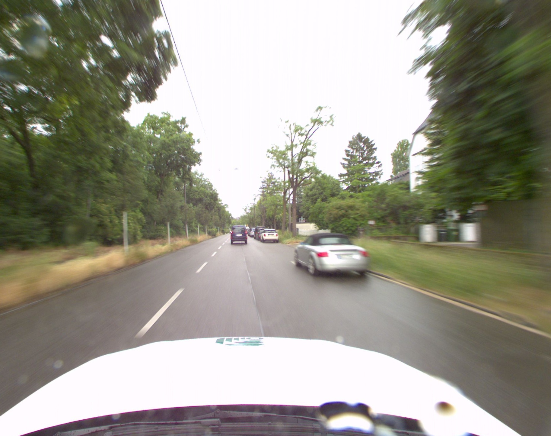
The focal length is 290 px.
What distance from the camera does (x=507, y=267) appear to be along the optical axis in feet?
22.5

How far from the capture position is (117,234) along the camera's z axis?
79.1ft

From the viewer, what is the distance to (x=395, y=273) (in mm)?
9295

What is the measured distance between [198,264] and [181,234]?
46310mm

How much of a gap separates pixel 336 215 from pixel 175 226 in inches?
1446

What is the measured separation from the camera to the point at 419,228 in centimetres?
2338

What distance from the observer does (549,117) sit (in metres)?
5.79

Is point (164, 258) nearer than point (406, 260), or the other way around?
point (406, 260)

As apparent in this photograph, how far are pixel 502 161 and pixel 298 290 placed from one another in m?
7.88

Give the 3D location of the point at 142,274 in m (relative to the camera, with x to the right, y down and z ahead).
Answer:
(-4.76, 1.98, 9.78)

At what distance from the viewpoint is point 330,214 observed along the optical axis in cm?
2856

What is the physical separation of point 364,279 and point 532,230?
18.5 ft

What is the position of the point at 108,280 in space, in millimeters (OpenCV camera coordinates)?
(-5446, 2004, 8783)

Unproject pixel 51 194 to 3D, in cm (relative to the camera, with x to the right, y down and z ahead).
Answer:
(-1601, -169, 1888)

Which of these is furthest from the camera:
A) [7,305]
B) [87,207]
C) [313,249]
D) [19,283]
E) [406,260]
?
[87,207]

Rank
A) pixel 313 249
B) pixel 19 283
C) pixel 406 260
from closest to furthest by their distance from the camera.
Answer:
pixel 19 283 < pixel 406 260 < pixel 313 249

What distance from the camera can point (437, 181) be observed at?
14497 millimetres

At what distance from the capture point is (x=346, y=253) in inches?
361

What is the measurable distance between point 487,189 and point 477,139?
275 cm

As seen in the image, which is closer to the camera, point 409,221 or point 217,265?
point 217,265

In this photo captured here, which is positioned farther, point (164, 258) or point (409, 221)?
point (409, 221)

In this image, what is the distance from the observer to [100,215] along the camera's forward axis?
23337mm

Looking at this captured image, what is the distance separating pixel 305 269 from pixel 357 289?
11.1ft
